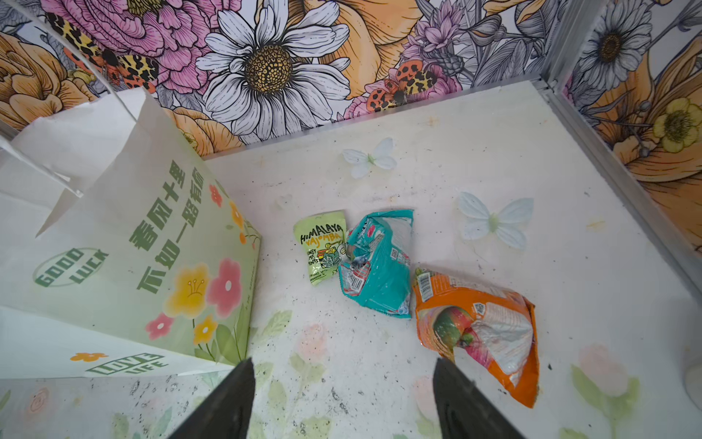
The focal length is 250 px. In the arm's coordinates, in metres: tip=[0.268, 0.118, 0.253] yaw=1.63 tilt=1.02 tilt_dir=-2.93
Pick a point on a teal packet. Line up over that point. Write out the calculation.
Teal packet: at (374, 278)
Going straight down, the gripper lands at: (389, 382)
Offset right in the image ~ -0.005 m
Offset up in the image ~ 0.106 m
Image right, in the arm's axes = (cos(yaw), sin(yaw)) = (cos(1.63), sin(1.63)) = (-0.059, 0.998)
Image up, in the arm's axes = (-sin(yaw), cos(yaw)) = (-0.998, -0.059)
Move = offset right * image right + offset up * image up = -0.005 * (-0.059, 0.998) + 0.106 * (-0.998, -0.059) = (-0.105, -0.011) m
New position = tip + move = (0.268, 0.118) + (-0.105, -0.011) = (0.163, 0.107) m
Distance to move = sqrt((-0.105)**2 + (-0.011)**2) = 0.106 m
Already lined up (within 0.02 m)? 0.106 >= 0.02, so no
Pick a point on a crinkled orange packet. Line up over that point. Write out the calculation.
Crinkled orange packet: at (474, 316)
Going straight down, the gripper lands at: (389, 382)
Offset right in the image ~ 0.096 m
Offset up in the image ~ 0.052 m
Image right, in the arm's axes = (cos(yaw), sin(yaw)) = (cos(1.63), sin(1.63)) = (-0.059, 0.998)
Image up, in the arm's axes = (-sin(yaw), cos(yaw)) = (-0.998, -0.059)
Move = offset right * image right + offset up * image up = 0.096 * (-0.059, 0.998) + 0.052 * (-0.998, -0.059) = (-0.058, 0.093) m
New position = tip + move = (0.268, 0.118) + (-0.058, 0.093) = (0.210, 0.211) m
Distance to move = sqrt((-0.058)**2 + 0.093**2) = 0.110 m
Already lined up (within 0.02 m)? 0.110 >= 0.02, so no
